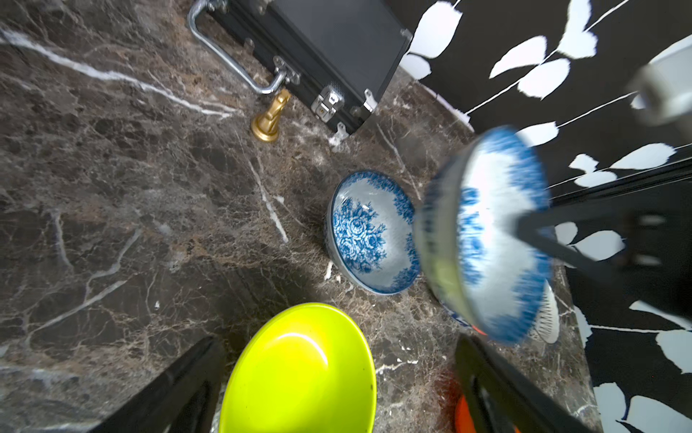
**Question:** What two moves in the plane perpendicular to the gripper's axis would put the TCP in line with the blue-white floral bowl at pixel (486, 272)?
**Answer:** Right: 110mm; down: 33mm.

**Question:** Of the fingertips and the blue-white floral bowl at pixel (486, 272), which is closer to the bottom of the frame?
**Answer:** The fingertips.

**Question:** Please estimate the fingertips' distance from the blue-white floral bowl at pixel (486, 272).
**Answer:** 140mm.

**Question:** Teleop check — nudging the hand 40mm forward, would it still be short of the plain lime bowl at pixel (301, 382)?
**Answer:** Yep.

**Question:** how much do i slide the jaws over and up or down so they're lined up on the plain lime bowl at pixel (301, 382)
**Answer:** Left: 32mm; down: 122mm.

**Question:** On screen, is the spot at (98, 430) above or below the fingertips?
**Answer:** Below.

